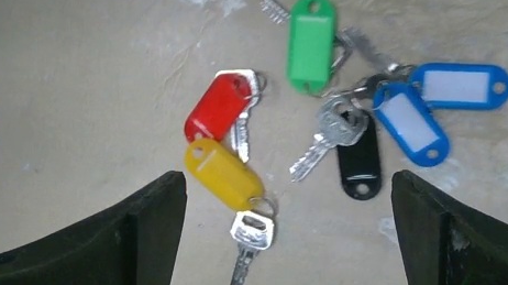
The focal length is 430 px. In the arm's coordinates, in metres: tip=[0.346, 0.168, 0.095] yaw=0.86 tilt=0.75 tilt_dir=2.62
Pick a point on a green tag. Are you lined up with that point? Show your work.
Green tag: at (312, 45)
Where the gripper would land if lowered vertically: (317, 139)
Gap right in the image ~ -0.002 m
Gap up in the image ~ 0.048 m
Image right, in the arm's axes = (cos(yaw), sin(yaw)) = (cos(0.86), sin(0.86)) = (0.652, 0.758)
Image up, in the arm's axes = (-sin(yaw), cos(yaw)) = (-0.758, 0.652)
Move = gap right * image right + gap up * image up = -0.002 * (0.652, 0.758) + 0.048 * (-0.758, 0.652) = (-0.038, 0.030) m
Target = tip + move = (0.346, 0.168) + (-0.038, 0.030) = (0.308, 0.198) m
Length of the move = sqrt((-0.038)**2 + 0.030**2) = 0.048 m
Lined up (within 0.02 m)? 0.048 >= 0.02, so no
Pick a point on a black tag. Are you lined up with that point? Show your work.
Black tag: at (360, 164)
Where the gripper would land if lowered vertically: (317, 139)
Gap right in the image ~ 0.022 m
Gap up in the image ~ -0.012 m
Image right, in the arm's axes = (cos(yaw), sin(yaw)) = (cos(0.86), sin(0.86)) = (0.652, 0.758)
Image up, in the arm's axes = (-sin(yaw), cos(yaw)) = (-0.758, 0.652)
Move = gap right * image right + gap up * image up = 0.022 * (0.652, 0.758) + (-0.012) * (-0.758, 0.652) = (0.023, 0.009) m
Target = tip + move = (0.346, 0.168) + (0.023, 0.009) = (0.369, 0.177) m
Length of the move = sqrt(0.023**2 + 0.009**2) = 0.025 m
Lined up (within 0.02 m)? 0.025 >= 0.02, so no
